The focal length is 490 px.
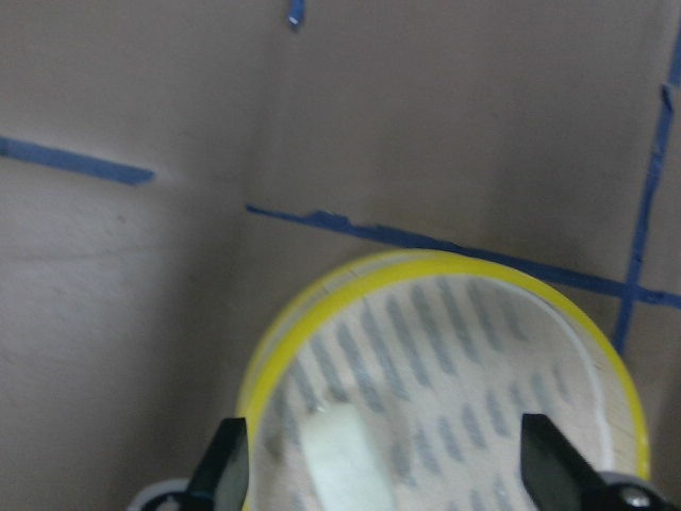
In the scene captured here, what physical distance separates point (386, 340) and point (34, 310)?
19.4 centimetres

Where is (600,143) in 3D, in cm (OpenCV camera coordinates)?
(16.2, -7.2, 31.0)

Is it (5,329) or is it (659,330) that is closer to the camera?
(5,329)

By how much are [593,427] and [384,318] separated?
0.116m

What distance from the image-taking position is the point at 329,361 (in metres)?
0.251

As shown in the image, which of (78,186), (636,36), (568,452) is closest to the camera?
(568,452)

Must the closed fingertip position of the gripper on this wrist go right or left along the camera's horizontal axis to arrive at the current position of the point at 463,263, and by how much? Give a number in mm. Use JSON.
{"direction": "right", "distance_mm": 49}

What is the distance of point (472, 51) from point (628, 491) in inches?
10.02

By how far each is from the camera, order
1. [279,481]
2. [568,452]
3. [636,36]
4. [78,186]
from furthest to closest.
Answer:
1. [636,36]
2. [78,186]
3. [279,481]
4. [568,452]

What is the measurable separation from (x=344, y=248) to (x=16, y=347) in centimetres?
19.0

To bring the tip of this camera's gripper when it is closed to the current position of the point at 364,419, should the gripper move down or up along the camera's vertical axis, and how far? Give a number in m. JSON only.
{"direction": "down", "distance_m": 0.025}

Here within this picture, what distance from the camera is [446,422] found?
25.9 centimetres

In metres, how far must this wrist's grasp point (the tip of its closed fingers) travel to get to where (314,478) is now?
0.085

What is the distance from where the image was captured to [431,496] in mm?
258

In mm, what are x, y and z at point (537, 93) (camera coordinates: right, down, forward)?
(119, -100, 301)

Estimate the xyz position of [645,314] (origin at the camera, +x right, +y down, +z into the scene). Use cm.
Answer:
(19.9, 3.8, 32.5)

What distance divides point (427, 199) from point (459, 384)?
109mm

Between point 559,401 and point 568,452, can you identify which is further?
point 559,401

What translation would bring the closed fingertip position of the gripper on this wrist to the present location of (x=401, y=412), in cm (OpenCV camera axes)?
(1.8, 2.3, 9.6)

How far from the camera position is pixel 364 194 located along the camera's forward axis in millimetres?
291

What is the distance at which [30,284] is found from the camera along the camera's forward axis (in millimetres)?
270

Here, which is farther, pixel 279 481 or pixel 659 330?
pixel 659 330

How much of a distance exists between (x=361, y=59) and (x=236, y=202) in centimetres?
10.9

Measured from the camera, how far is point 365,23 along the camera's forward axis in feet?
0.927

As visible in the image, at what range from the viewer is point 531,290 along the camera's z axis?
0.248m

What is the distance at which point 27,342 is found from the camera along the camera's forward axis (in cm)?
27.2

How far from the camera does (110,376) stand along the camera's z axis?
0.920 ft
